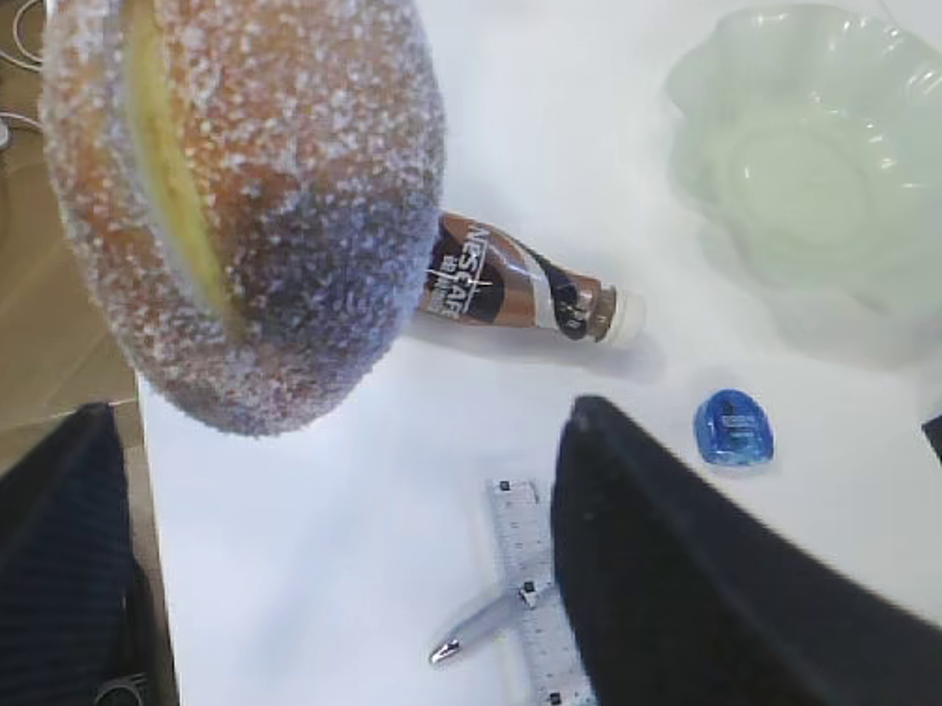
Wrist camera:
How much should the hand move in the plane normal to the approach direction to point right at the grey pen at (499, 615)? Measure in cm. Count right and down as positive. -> (8.4, 29.1)
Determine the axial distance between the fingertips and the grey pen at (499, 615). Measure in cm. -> 23.9
